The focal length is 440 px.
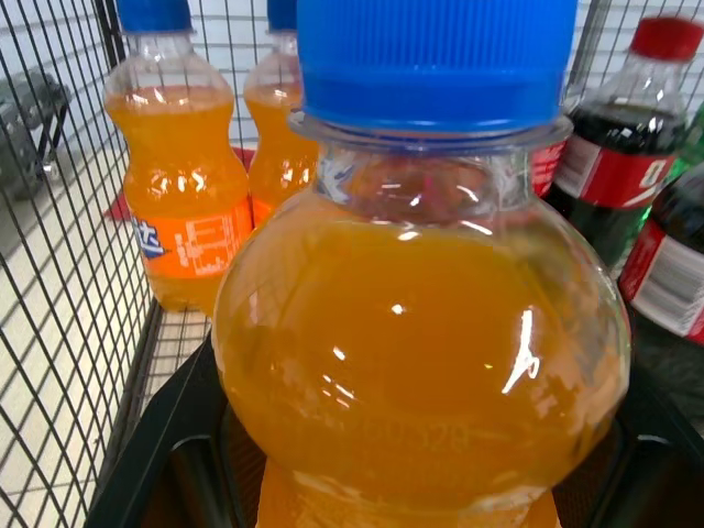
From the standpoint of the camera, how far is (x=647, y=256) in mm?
168

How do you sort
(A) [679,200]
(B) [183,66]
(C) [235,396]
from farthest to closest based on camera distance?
(B) [183,66], (A) [679,200], (C) [235,396]

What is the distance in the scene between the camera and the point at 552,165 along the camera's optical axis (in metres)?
0.238

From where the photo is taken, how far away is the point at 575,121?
24.2 centimetres

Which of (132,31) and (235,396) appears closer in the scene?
(235,396)

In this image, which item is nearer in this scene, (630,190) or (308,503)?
(308,503)

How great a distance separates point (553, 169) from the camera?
0.246m

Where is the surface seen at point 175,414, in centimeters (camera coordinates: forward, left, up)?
(6.4, 2.6, -2.2)

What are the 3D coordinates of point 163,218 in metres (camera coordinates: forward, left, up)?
(0.215, 0.093, 0.023)

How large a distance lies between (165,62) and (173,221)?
0.073 metres

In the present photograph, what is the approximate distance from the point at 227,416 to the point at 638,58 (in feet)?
0.854

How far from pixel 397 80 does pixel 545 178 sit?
208 mm

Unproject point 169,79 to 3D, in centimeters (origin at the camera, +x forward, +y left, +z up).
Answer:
(19.7, 8.2, 8.4)

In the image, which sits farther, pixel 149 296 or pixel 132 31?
pixel 149 296

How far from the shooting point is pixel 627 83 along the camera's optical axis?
0.228m

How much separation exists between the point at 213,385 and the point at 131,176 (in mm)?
183

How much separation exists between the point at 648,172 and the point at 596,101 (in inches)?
1.88

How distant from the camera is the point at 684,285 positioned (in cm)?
15.7

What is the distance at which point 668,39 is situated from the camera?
21.0 centimetres

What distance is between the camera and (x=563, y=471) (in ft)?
0.202

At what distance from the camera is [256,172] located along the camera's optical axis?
22.5 cm

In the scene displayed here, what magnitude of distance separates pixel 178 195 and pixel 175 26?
0.243ft

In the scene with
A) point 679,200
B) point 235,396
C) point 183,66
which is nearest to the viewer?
point 235,396
